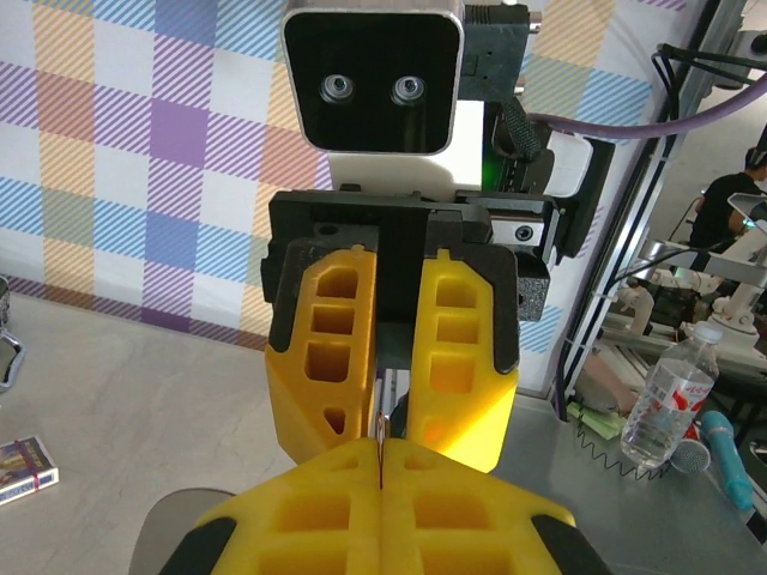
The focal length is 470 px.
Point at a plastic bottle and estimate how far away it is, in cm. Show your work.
Location: (686, 371)
Edges: (633, 459), (713, 325)
Apparent size = √((713 − 633)² + (459 − 325)²) = 156 px
Actual size ≈ 22.8 cm
Distance = focal length × actual size / apparent size = 470 × 22.8 / 156 = 68.7 cm
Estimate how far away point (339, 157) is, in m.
0.18
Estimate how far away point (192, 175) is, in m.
0.74
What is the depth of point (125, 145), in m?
0.73
